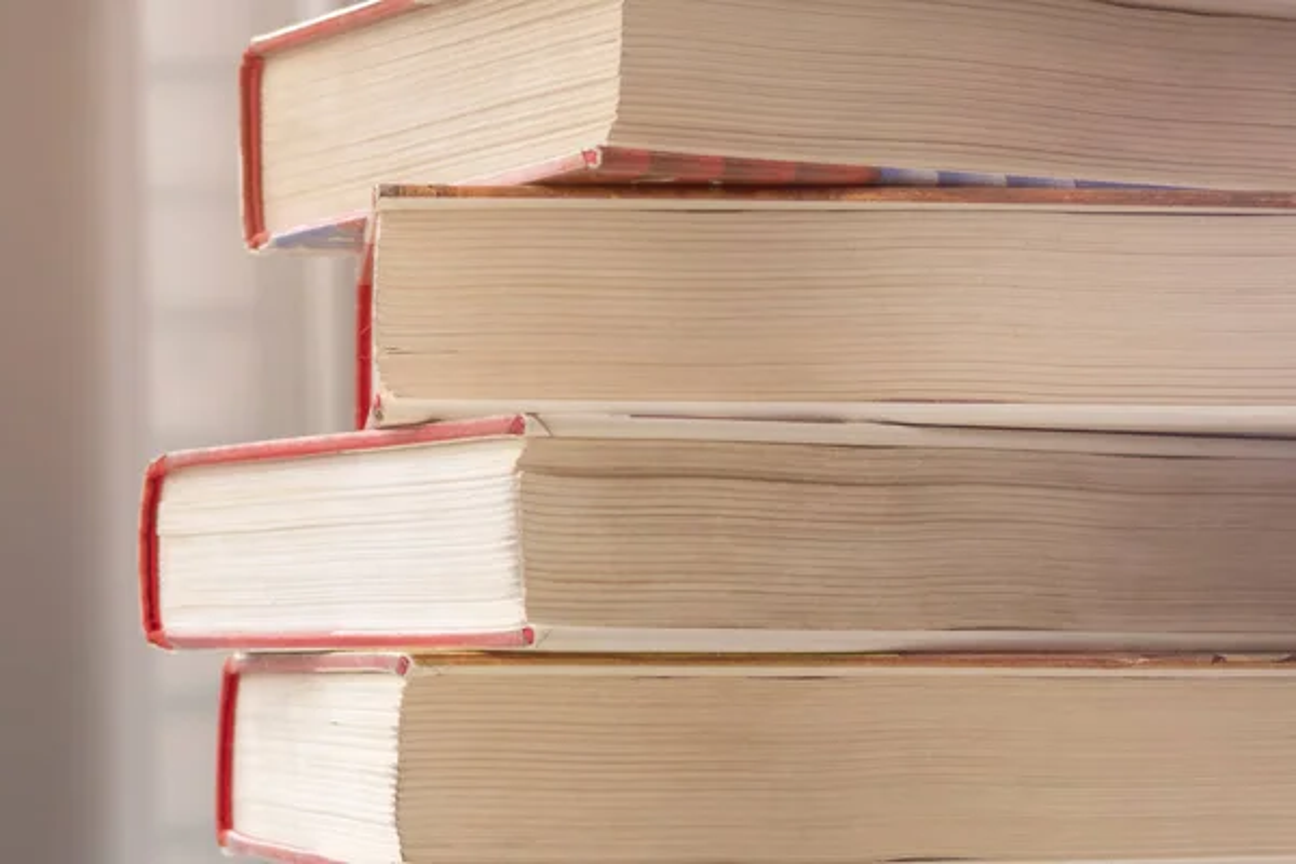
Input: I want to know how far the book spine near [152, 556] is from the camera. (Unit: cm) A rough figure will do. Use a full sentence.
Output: The image puts the book spine near [152, 556] at a depth of 62 centimeters.
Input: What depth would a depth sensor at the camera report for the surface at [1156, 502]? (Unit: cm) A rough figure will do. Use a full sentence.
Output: From the lens, the surface at [1156, 502] is about 58 centimeters away.
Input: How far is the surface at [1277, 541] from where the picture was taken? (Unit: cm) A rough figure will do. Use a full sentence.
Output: From the viewpoint of this photo, the surface at [1277, 541] is 59 centimeters away.
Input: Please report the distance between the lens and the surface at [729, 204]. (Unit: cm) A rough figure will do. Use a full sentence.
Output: In this image, the depth of the surface at [729, 204] is roughly 56 centimeters.
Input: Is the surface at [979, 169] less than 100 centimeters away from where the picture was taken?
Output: Yes.
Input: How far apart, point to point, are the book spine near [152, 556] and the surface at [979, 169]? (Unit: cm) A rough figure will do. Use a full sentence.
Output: The surface at [979, 169] lies at a distance from the book spine near [152, 556] of about 23 centimeters.
